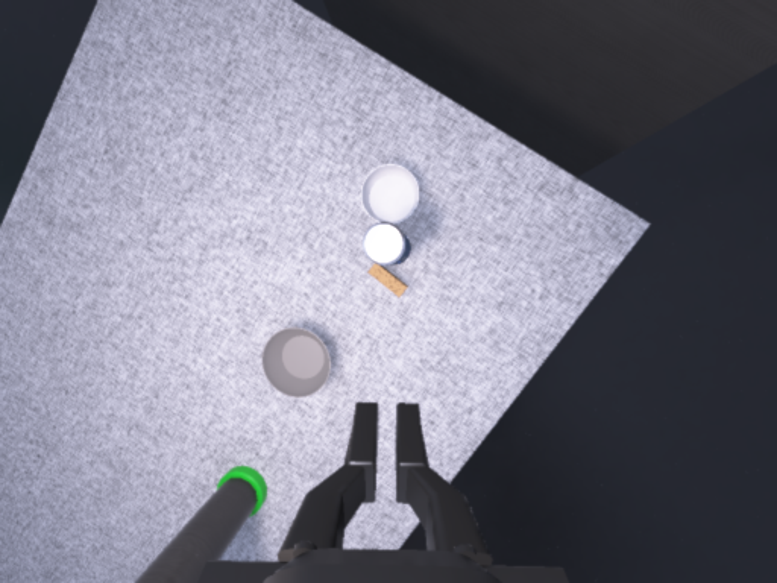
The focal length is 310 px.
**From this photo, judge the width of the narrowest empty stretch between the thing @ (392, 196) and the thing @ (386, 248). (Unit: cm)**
0.9

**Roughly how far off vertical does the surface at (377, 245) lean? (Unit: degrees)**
90

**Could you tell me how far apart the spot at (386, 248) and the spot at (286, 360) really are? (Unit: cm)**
29.6

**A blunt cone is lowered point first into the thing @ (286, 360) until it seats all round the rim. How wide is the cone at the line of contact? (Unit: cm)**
11.4

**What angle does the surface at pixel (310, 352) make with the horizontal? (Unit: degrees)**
0

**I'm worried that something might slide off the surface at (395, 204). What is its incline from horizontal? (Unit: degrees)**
0

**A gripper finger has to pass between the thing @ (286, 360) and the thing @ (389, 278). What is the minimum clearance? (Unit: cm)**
13.0

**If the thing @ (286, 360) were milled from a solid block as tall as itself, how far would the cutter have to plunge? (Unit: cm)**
3.0

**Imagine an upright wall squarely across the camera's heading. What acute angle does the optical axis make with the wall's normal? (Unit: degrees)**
81

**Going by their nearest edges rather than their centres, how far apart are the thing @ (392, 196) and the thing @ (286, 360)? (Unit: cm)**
20.3

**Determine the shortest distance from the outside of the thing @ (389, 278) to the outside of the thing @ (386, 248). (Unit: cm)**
0.8

